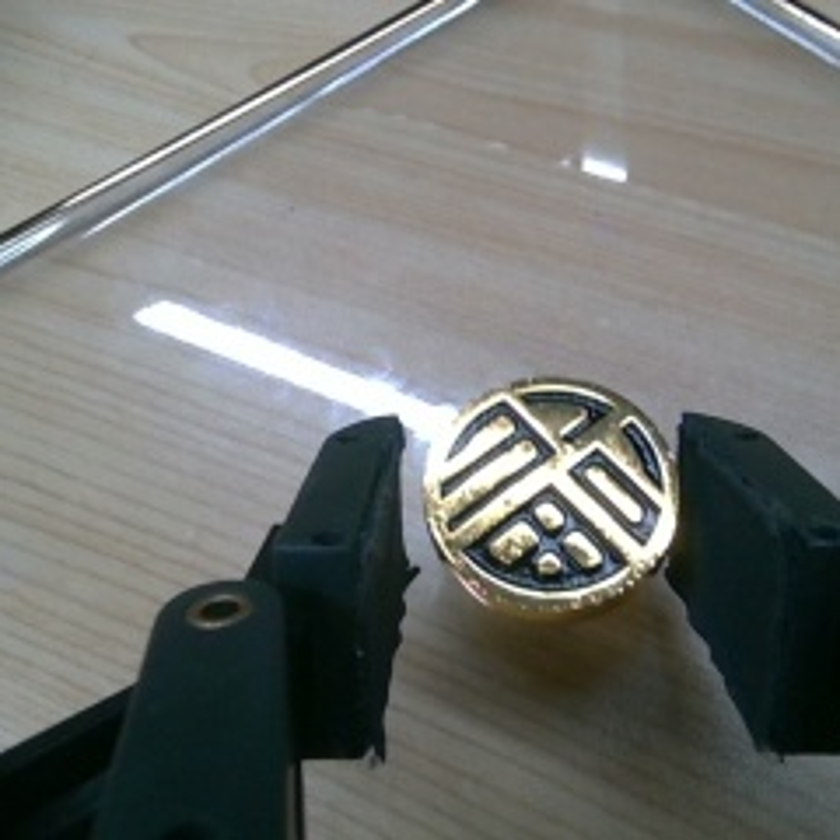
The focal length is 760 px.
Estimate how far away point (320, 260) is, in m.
0.158
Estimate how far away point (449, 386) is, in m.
0.141
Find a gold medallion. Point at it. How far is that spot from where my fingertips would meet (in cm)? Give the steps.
Where the fingertips would meet: pixel (534, 464), depth ~ 11.2 cm
Gold medallion: pixel (551, 470), depth ~ 9.0 cm
Forward = object depth - fingertip depth = 9.0 - 11.2 = -2.2 cm
Right of the fingertips ~ 0.0 cm
Down from the fingertips ~ -0.1 cm
Straight-line distance = sqrt(forward**2 + right**2 + down**2) = sqrt((-2.2)**2 + 0.0**2 + (-0.1)**2) = 2.2 cm
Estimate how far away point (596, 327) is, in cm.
14.5
